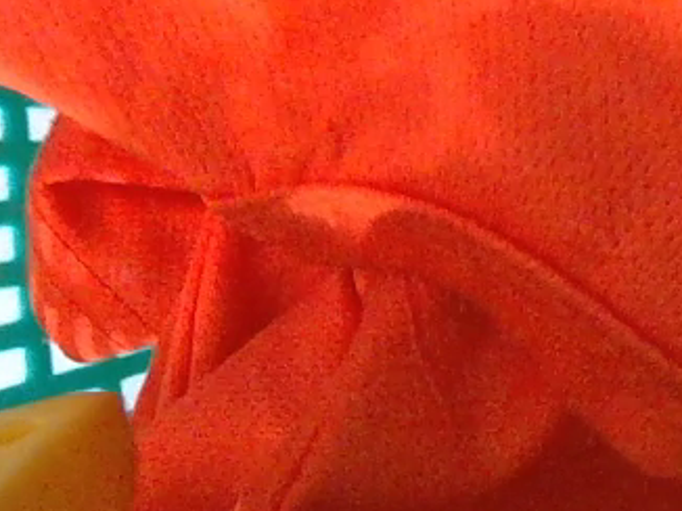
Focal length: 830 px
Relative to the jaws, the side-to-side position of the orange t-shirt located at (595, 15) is 0.010m to the right.
